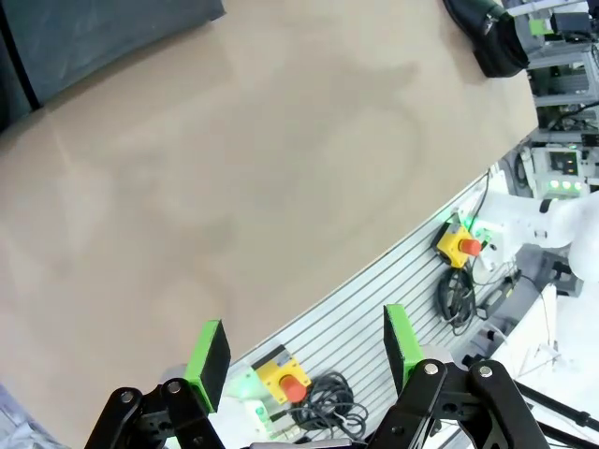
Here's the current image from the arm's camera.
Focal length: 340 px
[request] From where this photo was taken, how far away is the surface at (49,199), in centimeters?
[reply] The surface at (49,199) sits about 30.4 centimeters away.
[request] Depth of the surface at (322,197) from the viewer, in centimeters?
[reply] Somewhere near 45.5 centimeters.
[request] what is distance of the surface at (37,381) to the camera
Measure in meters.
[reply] Estimated at 0.312 meters.
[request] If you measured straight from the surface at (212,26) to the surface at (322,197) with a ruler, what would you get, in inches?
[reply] approx 10.5 inches
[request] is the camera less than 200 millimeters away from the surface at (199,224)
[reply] No
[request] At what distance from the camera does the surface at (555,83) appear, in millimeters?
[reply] About 1837 millimeters from the camera.
